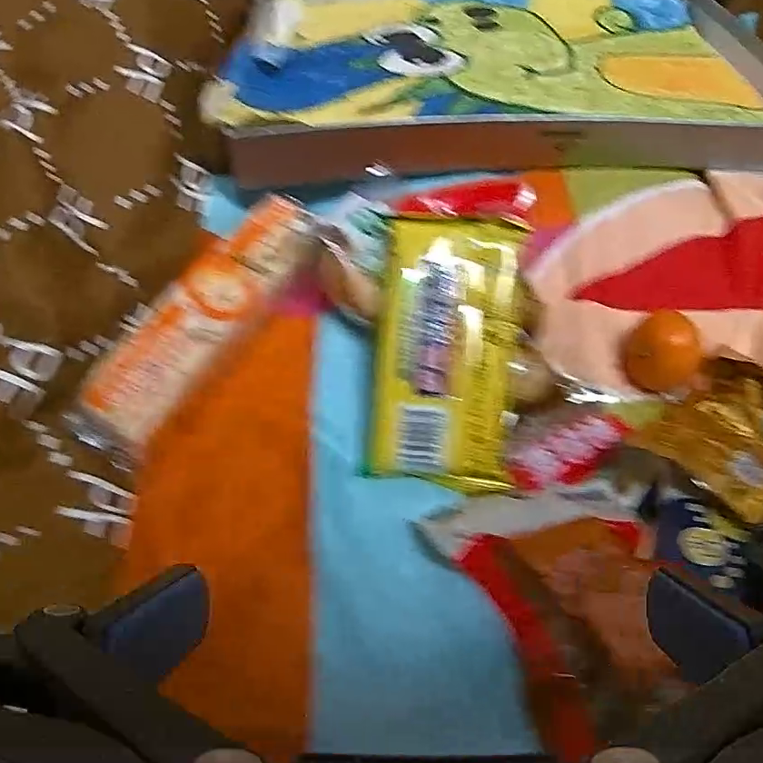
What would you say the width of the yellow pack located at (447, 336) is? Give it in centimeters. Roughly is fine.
~5 centimeters.
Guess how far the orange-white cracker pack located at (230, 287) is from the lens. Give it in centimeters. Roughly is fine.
~26 centimeters.
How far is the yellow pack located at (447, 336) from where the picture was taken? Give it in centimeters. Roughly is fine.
~25 centimeters.
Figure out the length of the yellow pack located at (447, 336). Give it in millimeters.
~100 millimeters.
